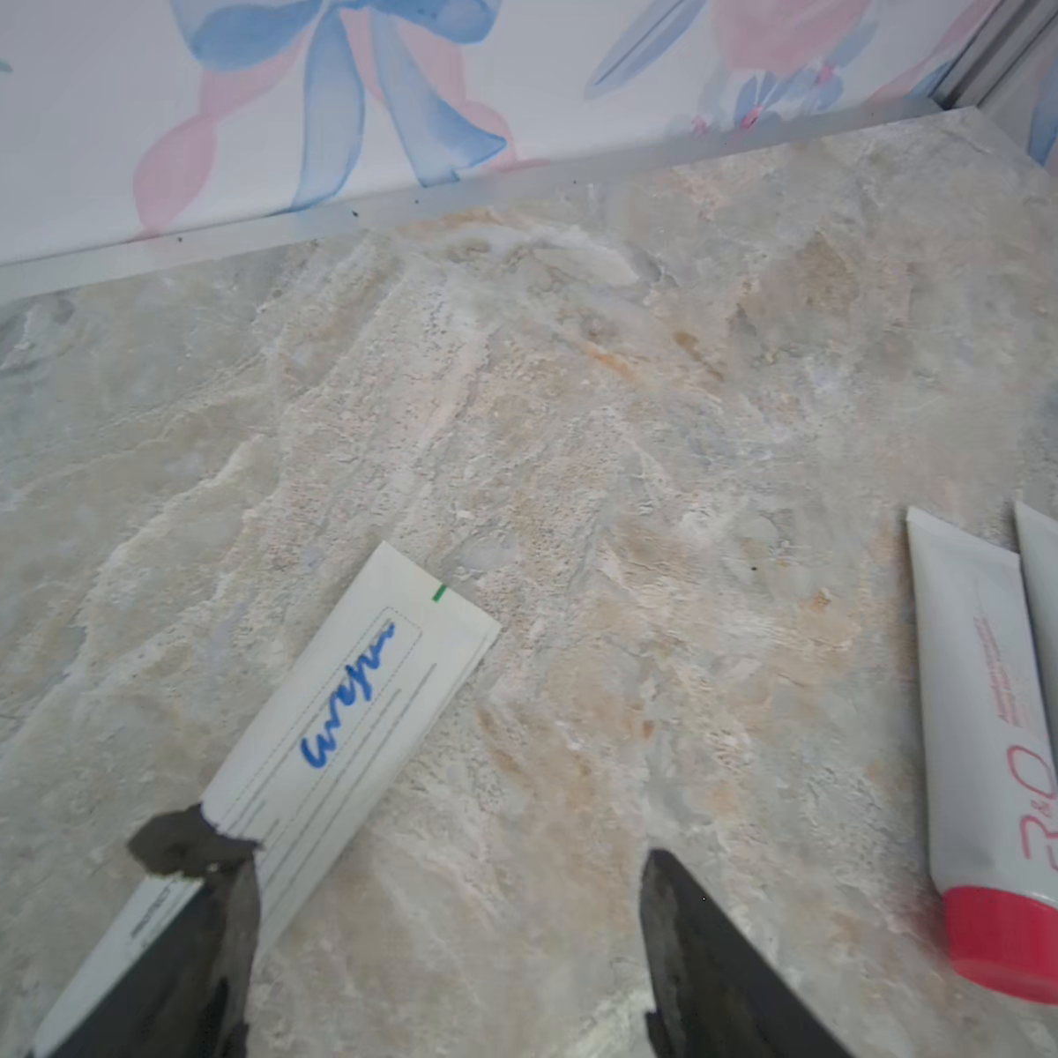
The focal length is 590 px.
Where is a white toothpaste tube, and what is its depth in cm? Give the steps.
Location: (1003, 868)
Opposite edges: (926, 768), (1050, 746)
Size in the image = √((1050 − 926)² + (768 − 746)²) = 126 px
Real size ≈ 4.0 cm
Distance from the camera = focal length × real size ÷ size in the image = 590 × 4.0 ÷ 126 = 18.7 cm
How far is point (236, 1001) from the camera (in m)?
0.084
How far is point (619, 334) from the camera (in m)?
0.264
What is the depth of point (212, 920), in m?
0.076
